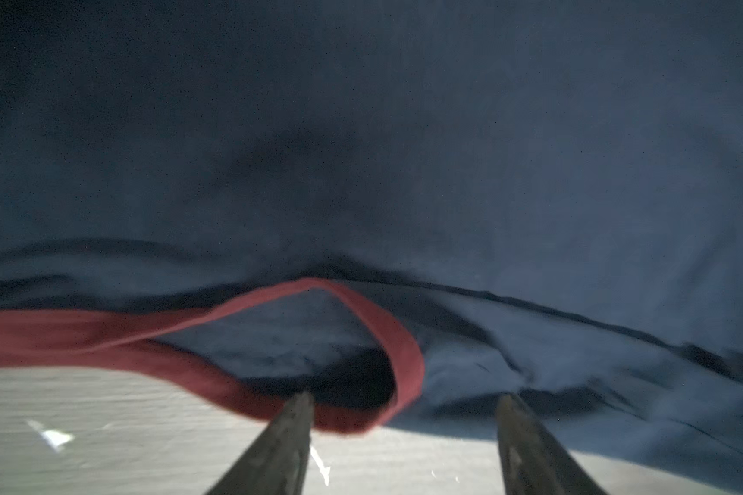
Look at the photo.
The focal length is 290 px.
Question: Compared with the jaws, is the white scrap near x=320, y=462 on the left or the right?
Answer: left

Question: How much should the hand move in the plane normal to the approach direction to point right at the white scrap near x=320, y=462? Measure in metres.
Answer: 0.049 left / 0.110 down

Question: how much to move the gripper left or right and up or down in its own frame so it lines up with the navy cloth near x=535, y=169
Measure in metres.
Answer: 0.081 right / 0.051 up

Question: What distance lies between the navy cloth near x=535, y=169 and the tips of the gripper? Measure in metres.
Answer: 0.143

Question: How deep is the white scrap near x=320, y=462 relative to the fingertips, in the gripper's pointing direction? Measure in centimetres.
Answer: 4.8

